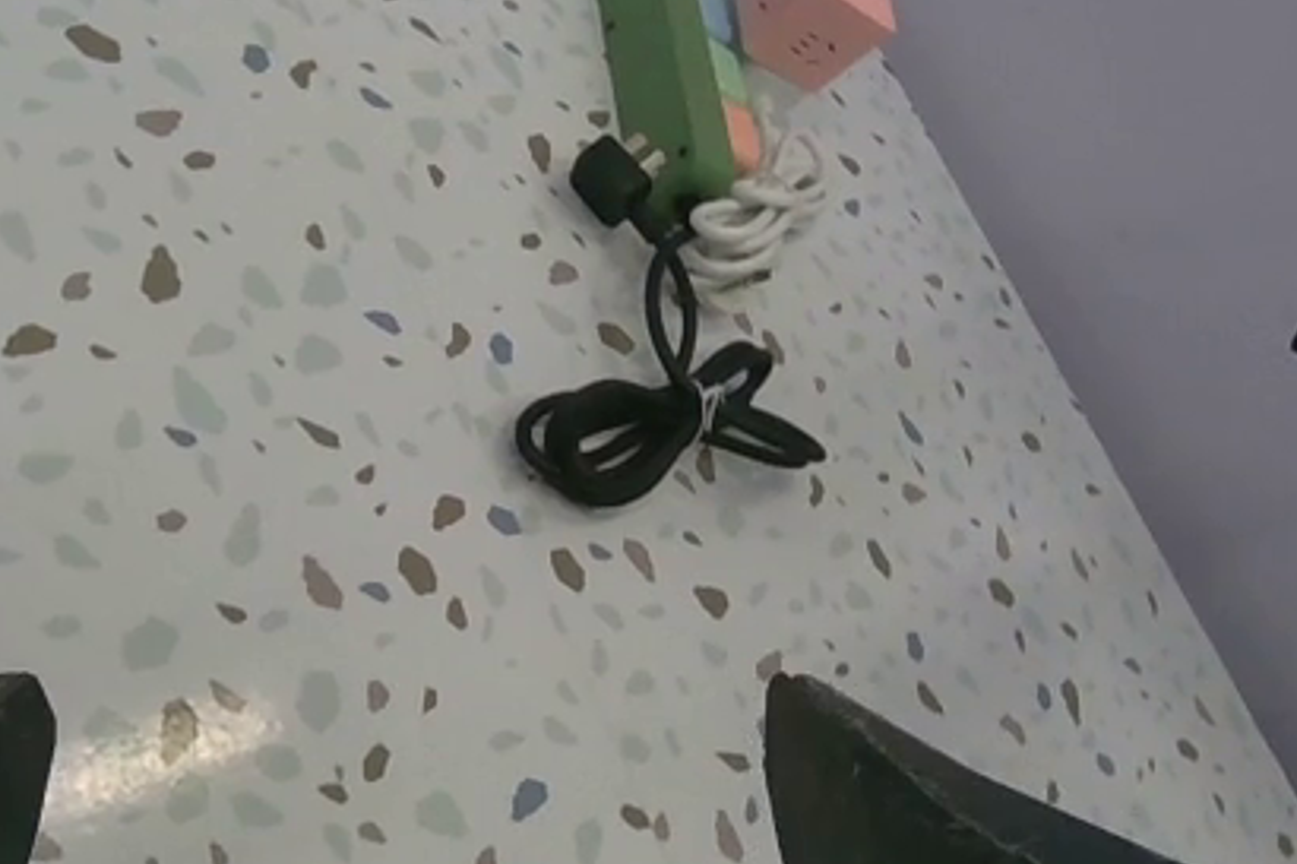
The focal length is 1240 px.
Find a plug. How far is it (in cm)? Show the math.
Pixel: (615, 172)
Edges: (589, 144), (645, 200)
Span in the image = √((645 − 589)² + (200 − 144)²) = 79 px
Physical span ≈ 3.6 cm
Distance from the camera = focal length × physical span ÷ span in the image = 1240 × 3.6 ÷ 79 = 56.5 cm
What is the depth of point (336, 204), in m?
0.498
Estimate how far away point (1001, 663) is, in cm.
62.8
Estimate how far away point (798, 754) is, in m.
0.132
